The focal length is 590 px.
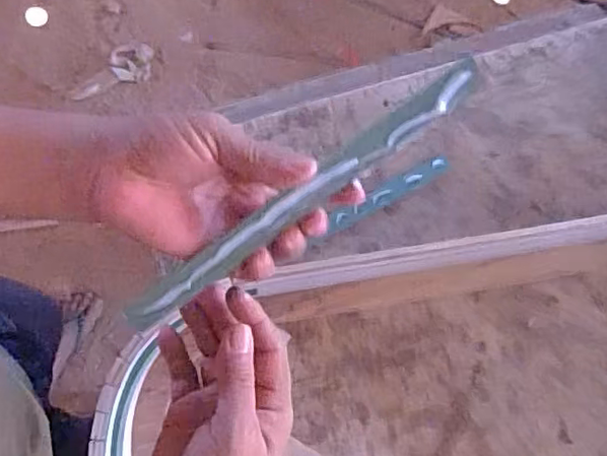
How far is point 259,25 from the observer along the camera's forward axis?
5.160ft

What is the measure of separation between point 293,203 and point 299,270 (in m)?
0.16

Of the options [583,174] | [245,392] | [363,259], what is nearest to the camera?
[245,392]

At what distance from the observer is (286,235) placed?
1.147ft

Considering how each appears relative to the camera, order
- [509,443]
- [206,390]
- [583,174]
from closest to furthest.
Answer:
1. [206,390]
2. [509,443]
3. [583,174]

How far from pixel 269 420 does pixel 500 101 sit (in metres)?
0.44

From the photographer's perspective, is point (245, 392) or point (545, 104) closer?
point (245, 392)

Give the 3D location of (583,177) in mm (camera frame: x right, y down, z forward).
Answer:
(287, -52, 628)

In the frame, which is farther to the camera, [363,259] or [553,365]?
[553,365]

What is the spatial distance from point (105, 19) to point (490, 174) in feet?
4.05

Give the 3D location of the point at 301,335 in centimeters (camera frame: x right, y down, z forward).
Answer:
(-0.3, 10.4, 57.4)

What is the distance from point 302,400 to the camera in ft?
1.85

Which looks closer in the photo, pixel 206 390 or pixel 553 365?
pixel 206 390

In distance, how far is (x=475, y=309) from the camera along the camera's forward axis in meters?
0.59

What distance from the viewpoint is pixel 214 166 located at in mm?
333

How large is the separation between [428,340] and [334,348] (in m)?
0.09

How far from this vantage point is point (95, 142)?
32.9cm

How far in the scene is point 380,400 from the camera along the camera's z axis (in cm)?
57.1

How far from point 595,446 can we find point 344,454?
236mm

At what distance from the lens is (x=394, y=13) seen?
1.56 metres

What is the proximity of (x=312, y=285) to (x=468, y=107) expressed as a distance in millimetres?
253

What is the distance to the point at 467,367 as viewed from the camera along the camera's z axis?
0.58 metres

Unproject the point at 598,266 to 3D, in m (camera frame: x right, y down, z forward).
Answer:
(0.289, 0.038, 0.601)
